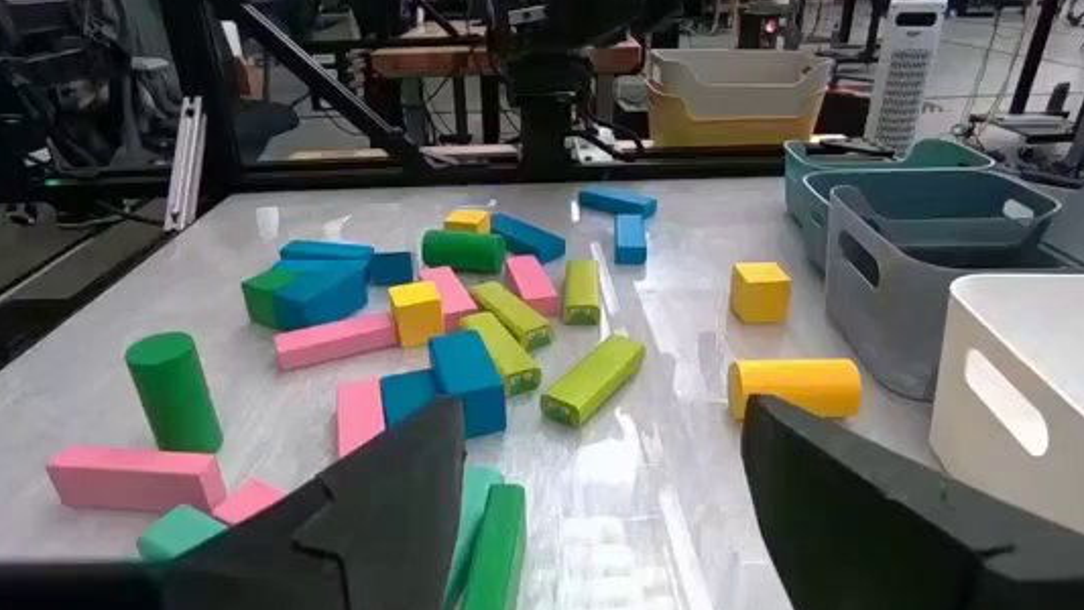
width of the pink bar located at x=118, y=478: 28 mm
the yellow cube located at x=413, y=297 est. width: 31 mm
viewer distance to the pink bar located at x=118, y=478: 298 mm
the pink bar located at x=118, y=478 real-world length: 79 mm
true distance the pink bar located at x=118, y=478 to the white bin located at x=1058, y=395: 380 mm
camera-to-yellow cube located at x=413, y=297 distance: 424 mm
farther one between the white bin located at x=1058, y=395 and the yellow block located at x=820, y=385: the yellow block
